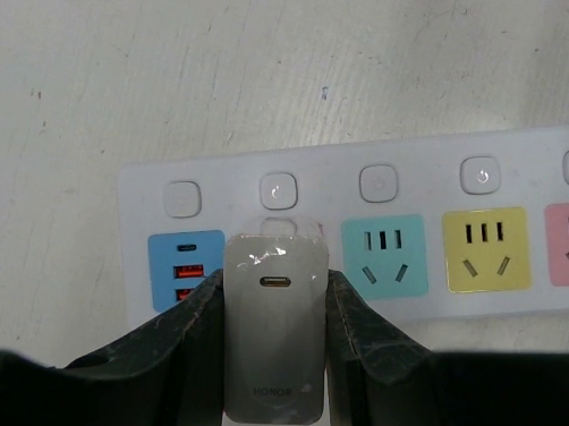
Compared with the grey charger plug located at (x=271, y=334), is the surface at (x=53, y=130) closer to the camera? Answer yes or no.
No
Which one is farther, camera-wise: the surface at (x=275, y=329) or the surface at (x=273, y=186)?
The surface at (x=273, y=186)
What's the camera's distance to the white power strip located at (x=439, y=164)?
Approx. 18.4 centimetres
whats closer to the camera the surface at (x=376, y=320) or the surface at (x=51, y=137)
The surface at (x=376, y=320)
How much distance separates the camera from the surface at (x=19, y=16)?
Approx. 23.7 centimetres
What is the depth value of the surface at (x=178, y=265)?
Approx. 19.6 centimetres
